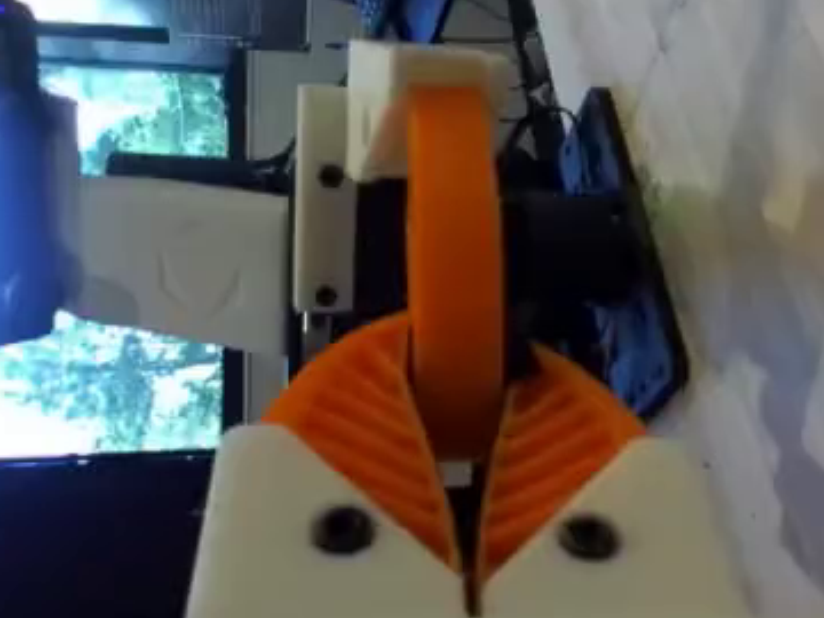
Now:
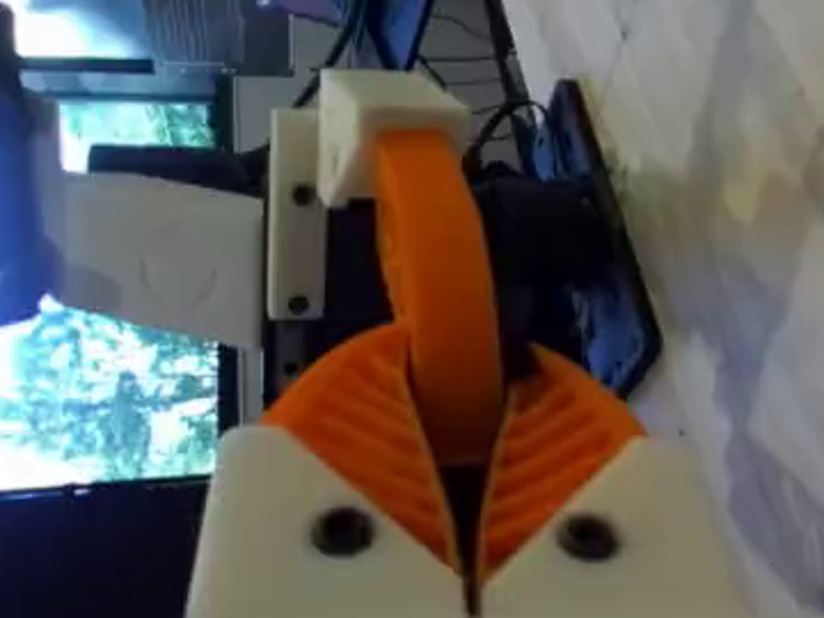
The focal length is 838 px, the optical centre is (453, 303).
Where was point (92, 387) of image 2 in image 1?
[96, 350]
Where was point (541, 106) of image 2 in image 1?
[570, 113]
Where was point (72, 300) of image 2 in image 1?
[87, 312]
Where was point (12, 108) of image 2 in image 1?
[29, 108]
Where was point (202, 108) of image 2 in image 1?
[216, 79]
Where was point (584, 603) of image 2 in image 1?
on the gripper
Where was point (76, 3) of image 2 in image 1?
out of view
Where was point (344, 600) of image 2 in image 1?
on the gripper
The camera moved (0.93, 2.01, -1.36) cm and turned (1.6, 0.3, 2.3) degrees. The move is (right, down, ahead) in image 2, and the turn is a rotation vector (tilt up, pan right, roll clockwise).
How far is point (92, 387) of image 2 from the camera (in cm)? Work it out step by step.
In image 1: (96, 350)
Lens distortion: small
With the camera's turn undone = (96, 350) rotated by (-1.6, -0.3, -2.3) degrees = (93, 388)
Parallax in x = 93 − 92 = 1 px, too small to triangulate
Depth ≈ 267.9 cm
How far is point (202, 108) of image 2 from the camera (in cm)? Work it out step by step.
In image 1: (216, 79)
Lens distortion: small
With the camera's turn undone = (216, 79) rotated by (-1.6, -0.3, -2.3) degrees = (205, 113)
Parallax in y = 113 − 108 = 5 px, too small to triangulate
Depth ≈ 313.3 cm
